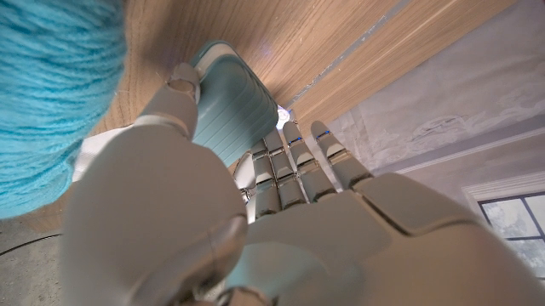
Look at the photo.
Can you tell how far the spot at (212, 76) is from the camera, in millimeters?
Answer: 109 mm
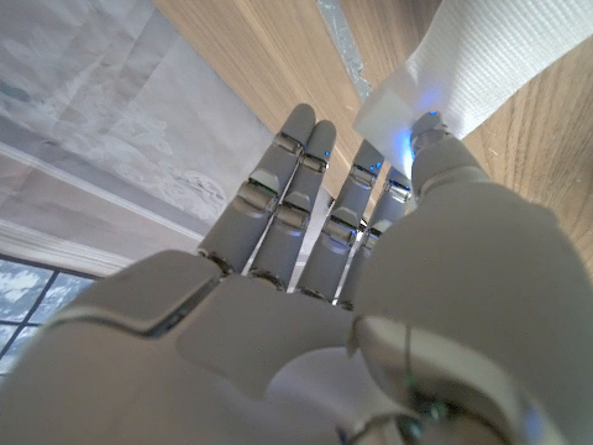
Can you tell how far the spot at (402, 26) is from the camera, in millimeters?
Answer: 155 mm
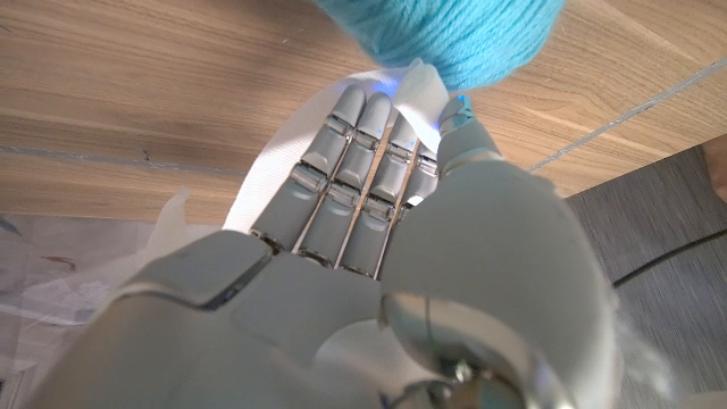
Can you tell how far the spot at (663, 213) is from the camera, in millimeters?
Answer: 1276 mm
